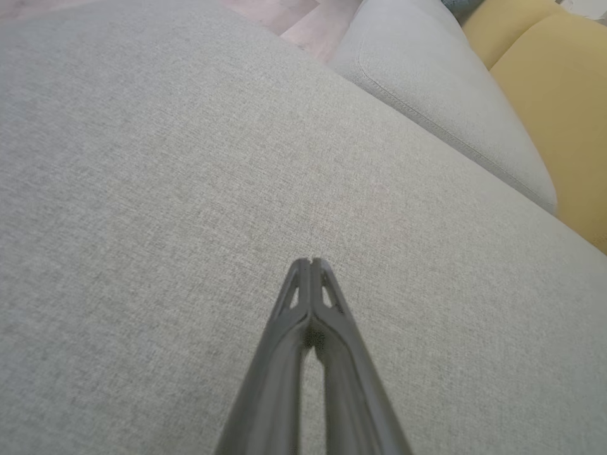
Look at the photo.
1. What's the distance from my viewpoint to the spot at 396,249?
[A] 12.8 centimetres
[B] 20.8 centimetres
B
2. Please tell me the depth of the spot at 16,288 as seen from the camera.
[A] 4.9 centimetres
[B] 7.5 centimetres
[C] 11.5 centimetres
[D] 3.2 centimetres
C
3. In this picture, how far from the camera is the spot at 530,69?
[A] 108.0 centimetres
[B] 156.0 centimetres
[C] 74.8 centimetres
A
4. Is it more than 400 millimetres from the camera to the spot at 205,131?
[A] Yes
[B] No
B
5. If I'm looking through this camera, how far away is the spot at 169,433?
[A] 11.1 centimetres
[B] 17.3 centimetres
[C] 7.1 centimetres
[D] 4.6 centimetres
A
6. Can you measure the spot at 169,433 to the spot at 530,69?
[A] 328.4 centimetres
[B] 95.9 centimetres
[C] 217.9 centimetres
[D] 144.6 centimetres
D
